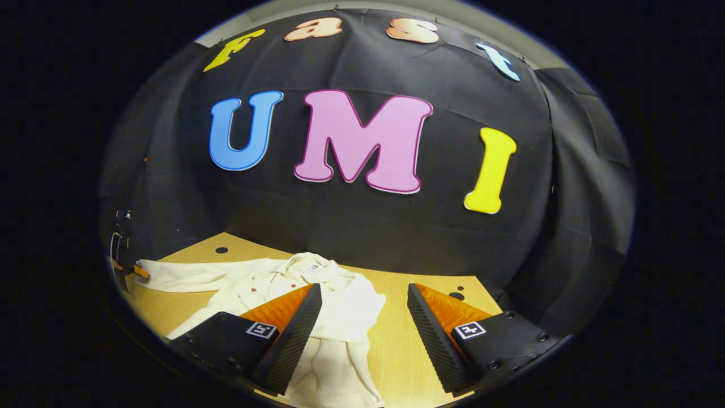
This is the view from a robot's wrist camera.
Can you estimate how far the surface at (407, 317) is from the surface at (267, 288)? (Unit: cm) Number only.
37.4
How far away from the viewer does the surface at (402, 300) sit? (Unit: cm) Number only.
44.7
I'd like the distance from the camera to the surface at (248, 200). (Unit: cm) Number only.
54.2
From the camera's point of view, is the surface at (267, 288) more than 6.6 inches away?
Yes.
